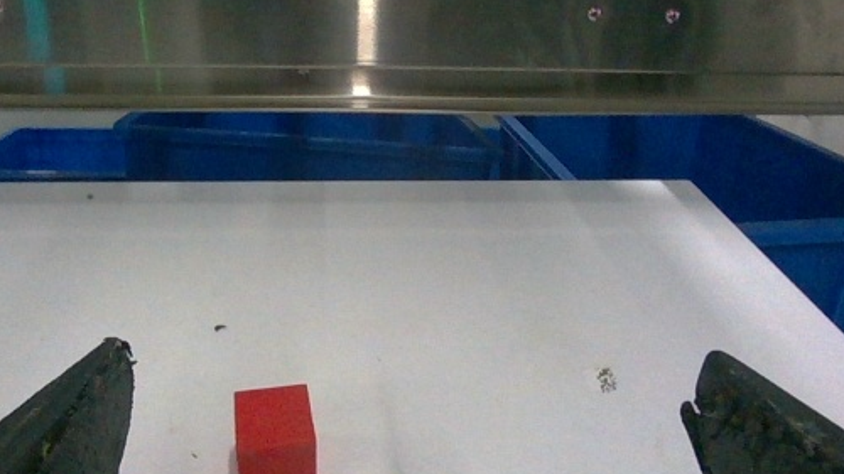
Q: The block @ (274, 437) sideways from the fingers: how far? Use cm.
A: left 4.4 cm
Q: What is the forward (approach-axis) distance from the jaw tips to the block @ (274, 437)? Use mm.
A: 128 mm
